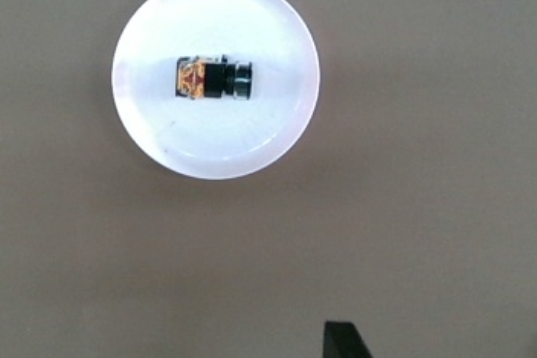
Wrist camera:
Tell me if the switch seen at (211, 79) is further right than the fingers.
Yes
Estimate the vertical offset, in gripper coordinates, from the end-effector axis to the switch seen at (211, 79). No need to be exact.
5 centimeters up
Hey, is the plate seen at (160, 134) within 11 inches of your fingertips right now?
No
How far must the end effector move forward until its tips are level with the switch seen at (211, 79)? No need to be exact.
36 centimeters
